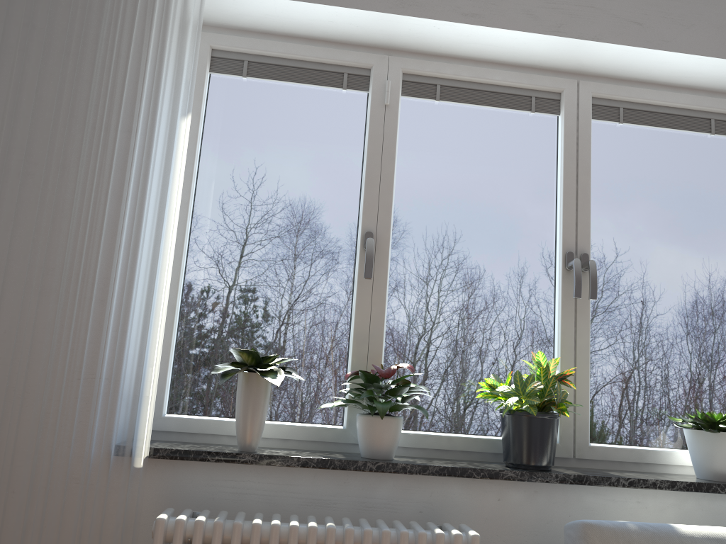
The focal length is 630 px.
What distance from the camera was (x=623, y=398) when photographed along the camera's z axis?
2316mm

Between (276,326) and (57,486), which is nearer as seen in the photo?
(57,486)

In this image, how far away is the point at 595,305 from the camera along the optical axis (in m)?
2.37

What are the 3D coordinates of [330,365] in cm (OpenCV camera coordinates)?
(-11, 29, 221)

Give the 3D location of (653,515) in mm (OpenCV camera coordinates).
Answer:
(921, 738, 1995)

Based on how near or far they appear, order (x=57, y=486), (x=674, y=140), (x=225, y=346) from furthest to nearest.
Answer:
(x=674, y=140) → (x=225, y=346) → (x=57, y=486)

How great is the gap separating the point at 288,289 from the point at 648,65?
1.61 m

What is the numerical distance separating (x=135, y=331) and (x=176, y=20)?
3.27ft

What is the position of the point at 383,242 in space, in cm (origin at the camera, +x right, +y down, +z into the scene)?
(7, -15, 227)

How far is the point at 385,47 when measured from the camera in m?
2.41

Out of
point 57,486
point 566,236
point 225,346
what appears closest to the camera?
point 57,486

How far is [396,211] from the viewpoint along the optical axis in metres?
2.34

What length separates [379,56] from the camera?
7.88 feet

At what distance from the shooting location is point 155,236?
74.6 inches

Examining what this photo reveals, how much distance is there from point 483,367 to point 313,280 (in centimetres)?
69

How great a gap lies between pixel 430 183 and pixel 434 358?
658mm

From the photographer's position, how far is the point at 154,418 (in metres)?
2.08

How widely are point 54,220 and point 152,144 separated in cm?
37

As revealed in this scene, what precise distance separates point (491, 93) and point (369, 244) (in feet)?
2.69

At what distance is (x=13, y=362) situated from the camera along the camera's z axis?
178 cm

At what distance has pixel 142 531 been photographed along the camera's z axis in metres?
1.82
